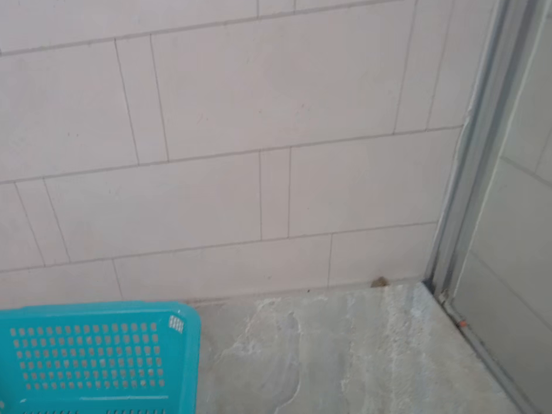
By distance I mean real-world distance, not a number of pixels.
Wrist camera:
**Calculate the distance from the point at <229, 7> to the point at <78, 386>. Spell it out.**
Sixteen inches

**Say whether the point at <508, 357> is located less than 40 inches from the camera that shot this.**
Yep

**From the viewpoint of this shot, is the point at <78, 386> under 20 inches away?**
Yep

